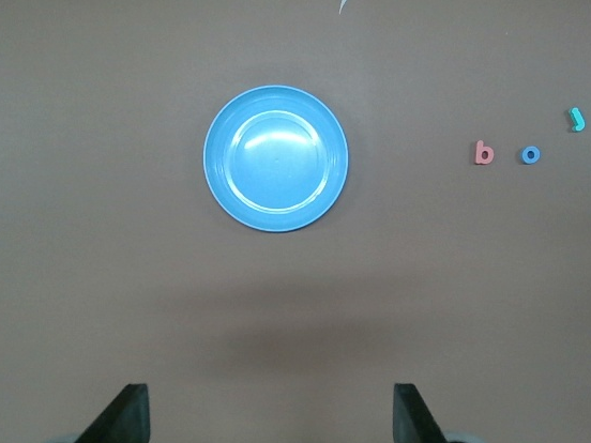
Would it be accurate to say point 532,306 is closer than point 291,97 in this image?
No

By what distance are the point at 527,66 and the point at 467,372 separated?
45.5 centimetres

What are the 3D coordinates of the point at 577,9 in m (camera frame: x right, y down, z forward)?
(0.389, -0.293, 0.576)

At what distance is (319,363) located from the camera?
62.0 centimetres

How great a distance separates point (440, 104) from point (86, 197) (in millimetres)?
523

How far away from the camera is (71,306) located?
61.3cm

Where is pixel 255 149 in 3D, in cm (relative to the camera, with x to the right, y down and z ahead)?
(-5.6, -10.0, 58.4)

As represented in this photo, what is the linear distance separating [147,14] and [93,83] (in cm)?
12.1

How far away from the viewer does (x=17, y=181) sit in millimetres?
596

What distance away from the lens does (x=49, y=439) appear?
0.632 m

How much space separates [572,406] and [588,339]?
109mm

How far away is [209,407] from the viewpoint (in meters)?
0.627

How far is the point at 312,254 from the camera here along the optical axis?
0.606 metres

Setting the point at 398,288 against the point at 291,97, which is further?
the point at 398,288

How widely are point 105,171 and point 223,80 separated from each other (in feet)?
0.695

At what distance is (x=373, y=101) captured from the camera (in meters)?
0.587

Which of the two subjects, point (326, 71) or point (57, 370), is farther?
point (57, 370)

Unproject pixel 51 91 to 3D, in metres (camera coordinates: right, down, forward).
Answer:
(-0.341, -0.182, 0.585)

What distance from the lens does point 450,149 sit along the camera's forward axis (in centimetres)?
59.3

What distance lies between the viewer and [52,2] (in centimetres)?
57.5

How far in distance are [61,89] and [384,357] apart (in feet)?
1.992
